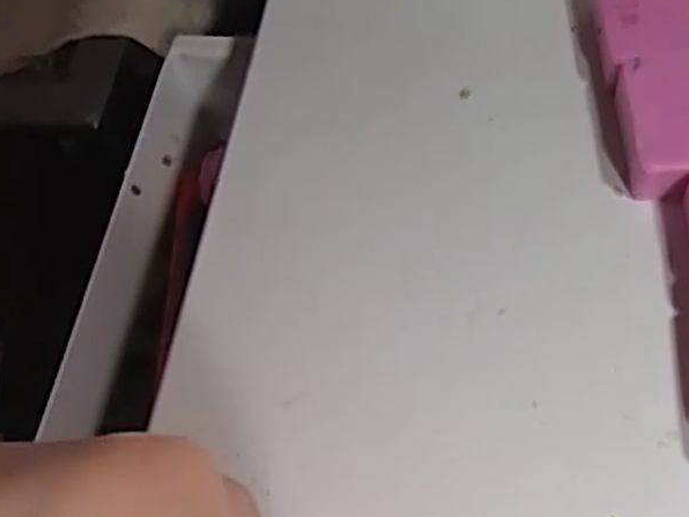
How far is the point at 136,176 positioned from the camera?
0.351m

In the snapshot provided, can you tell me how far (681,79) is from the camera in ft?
0.779

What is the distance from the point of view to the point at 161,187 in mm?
378

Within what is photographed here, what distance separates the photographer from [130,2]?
436 mm

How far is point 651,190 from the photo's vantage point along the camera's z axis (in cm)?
23.7

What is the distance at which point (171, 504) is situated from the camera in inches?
4.70

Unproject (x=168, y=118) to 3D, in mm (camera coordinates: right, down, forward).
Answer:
(-79, -65, 378)

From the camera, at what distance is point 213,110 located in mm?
406

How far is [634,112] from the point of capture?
23.8 cm

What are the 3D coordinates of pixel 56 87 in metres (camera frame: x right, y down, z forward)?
(-0.145, -0.088, 0.426)

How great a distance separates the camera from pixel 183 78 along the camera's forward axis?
39.1cm
